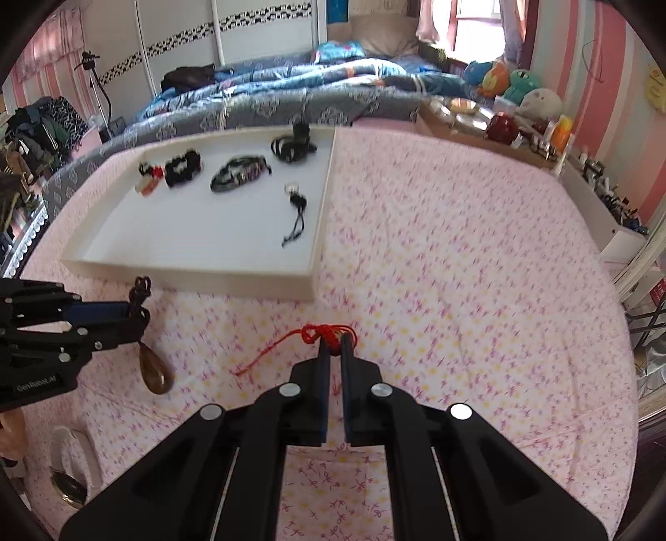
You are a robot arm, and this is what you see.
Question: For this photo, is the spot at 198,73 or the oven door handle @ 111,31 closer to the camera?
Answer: The camera can't see the oven door handle from here.

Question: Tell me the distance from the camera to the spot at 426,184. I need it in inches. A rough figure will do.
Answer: Approximately 11 inches

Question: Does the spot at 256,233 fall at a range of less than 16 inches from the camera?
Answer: Yes

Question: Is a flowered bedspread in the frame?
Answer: Yes

